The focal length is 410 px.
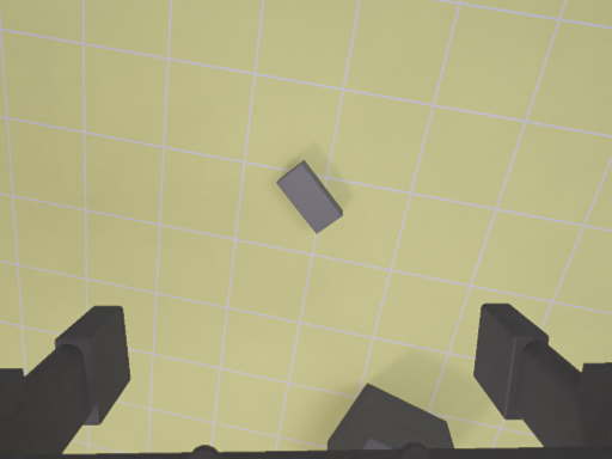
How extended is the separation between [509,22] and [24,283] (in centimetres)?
33.8

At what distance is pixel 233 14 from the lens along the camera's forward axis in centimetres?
21.5

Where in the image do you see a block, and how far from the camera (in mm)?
(310,197), 228 mm

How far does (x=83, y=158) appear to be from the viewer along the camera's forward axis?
249 millimetres

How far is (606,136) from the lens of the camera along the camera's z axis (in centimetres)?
21.4

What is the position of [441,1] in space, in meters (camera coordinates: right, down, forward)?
(0.068, -0.114, 0.203)

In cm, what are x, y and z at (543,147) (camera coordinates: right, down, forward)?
(12.8, -4.4, 21.9)

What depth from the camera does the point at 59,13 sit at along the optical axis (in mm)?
224

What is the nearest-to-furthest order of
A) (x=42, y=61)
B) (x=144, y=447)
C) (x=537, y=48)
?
(x=537, y=48)
(x=42, y=61)
(x=144, y=447)

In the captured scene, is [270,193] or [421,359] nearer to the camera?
[270,193]

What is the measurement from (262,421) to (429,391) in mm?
122

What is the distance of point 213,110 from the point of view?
0.231 meters

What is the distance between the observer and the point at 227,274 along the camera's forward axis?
0.862 ft

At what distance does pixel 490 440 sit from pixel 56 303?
316 millimetres

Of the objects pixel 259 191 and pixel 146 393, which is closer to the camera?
pixel 259 191

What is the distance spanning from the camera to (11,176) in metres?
0.258

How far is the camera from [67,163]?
251 millimetres

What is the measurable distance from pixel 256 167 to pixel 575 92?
17.4 cm
